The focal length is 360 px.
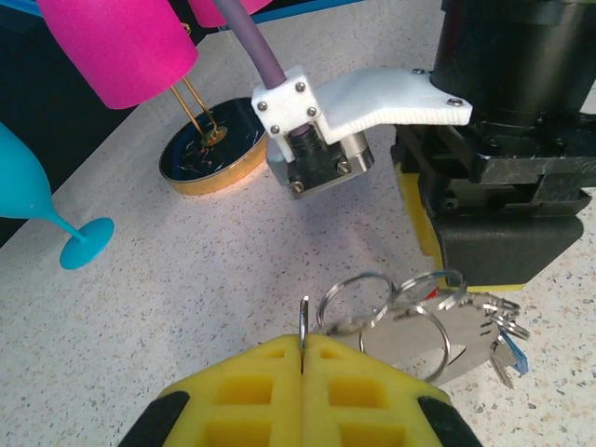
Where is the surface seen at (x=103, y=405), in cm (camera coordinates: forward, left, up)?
(27.9, 15.1, -14.2)

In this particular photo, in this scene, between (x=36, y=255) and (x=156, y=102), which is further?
(x=156, y=102)

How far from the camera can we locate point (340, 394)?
72 mm

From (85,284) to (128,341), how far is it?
114mm

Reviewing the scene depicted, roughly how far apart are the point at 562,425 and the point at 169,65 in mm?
311

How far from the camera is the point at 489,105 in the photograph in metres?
0.126

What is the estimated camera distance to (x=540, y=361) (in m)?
0.193

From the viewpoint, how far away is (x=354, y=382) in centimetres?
7.1

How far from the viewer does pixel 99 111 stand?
0.602 metres

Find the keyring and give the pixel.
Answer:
(358, 276)

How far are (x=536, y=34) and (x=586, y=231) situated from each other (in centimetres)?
16.9

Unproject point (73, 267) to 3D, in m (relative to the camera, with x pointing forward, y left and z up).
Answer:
(0.409, 0.256, -0.051)

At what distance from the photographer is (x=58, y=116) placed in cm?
55.2

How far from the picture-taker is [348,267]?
0.276m

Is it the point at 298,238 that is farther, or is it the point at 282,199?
the point at 282,199

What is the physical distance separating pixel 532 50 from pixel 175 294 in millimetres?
305

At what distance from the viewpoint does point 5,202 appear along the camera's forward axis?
0.342 metres
